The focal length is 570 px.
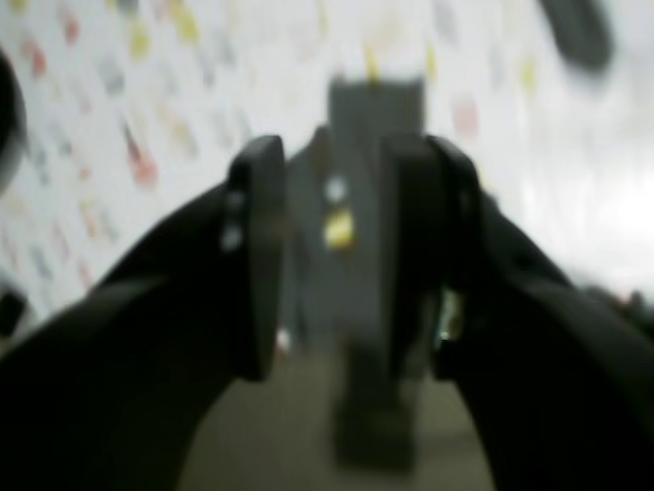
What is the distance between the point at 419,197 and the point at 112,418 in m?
0.053

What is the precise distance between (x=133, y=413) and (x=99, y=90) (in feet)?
0.747

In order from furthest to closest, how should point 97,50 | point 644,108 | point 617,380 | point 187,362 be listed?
point 97,50
point 644,108
point 187,362
point 617,380

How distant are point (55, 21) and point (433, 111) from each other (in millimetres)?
189

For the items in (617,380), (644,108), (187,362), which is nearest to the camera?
(617,380)

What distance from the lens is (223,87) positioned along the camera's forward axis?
0.789ft

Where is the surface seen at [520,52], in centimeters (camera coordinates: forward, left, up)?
(19.5, -6.8, 6.8)

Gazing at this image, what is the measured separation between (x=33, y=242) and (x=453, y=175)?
258 mm

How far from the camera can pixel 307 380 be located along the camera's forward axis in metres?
0.239

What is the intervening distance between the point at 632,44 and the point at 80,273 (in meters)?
0.253

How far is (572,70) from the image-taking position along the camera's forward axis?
189 mm

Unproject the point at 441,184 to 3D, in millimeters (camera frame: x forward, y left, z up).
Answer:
(90, -18, 10)

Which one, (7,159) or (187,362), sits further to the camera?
(7,159)

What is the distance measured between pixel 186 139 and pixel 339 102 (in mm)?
73

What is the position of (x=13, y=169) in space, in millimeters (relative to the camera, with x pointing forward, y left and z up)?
(288, 156, 38)

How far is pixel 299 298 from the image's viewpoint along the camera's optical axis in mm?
236

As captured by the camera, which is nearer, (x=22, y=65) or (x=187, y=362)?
(x=187, y=362)

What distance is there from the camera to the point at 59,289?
0.934 ft

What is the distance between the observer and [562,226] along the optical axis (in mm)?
196

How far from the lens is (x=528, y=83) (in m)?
0.195

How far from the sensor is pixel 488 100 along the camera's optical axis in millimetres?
201

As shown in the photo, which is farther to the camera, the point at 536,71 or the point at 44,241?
the point at 44,241

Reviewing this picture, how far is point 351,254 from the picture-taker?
0.226m
